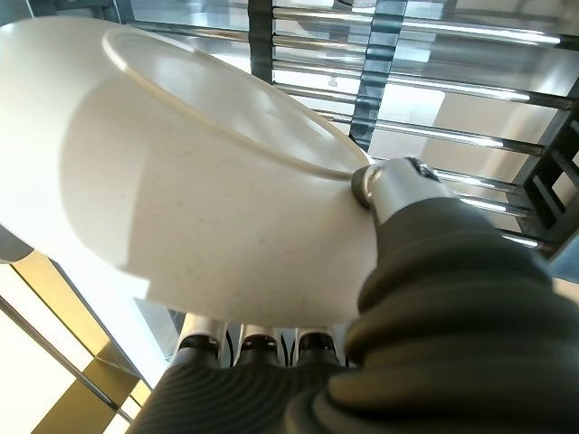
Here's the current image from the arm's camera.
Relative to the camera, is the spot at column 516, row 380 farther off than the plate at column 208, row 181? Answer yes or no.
no
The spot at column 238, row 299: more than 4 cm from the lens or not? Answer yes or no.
yes
